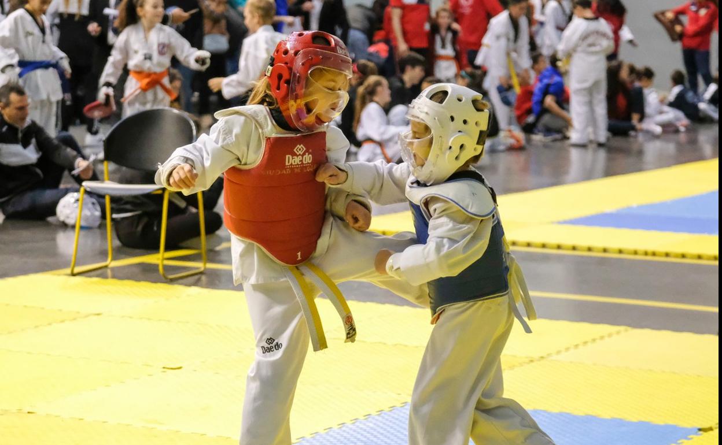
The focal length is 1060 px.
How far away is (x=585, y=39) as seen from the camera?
14953 mm

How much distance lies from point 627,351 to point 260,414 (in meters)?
2.64

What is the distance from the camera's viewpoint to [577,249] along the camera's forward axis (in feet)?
27.2

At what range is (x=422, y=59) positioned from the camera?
1412 cm

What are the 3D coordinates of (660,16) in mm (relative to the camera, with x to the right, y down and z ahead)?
(5707, -3932, 20188)

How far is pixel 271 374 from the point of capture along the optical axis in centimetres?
365

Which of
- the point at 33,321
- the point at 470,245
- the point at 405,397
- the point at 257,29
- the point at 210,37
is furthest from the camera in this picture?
the point at 210,37

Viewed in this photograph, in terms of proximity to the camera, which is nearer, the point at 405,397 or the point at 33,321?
the point at 405,397

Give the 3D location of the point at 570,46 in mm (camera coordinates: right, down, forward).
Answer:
(2963, -2489, 14961)

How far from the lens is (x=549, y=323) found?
6.16 m

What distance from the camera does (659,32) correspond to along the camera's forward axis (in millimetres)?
23031

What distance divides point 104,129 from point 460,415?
12.0 m

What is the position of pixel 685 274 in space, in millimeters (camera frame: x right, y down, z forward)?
(2310, 368, 7531)

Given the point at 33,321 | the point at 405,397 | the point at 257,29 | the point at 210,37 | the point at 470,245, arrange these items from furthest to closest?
1. the point at 210,37
2. the point at 257,29
3. the point at 33,321
4. the point at 405,397
5. the point at 470,245

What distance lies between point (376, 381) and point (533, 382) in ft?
2.47

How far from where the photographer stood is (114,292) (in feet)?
22.7

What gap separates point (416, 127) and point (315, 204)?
594mm

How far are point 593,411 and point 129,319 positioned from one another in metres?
2.89

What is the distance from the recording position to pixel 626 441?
14.0ft

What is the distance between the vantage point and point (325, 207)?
4023 mm

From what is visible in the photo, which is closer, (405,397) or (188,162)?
(188,162)

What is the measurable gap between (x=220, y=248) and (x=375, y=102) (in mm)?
4247

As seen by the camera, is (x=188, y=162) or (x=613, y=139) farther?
(x=613, y=139)
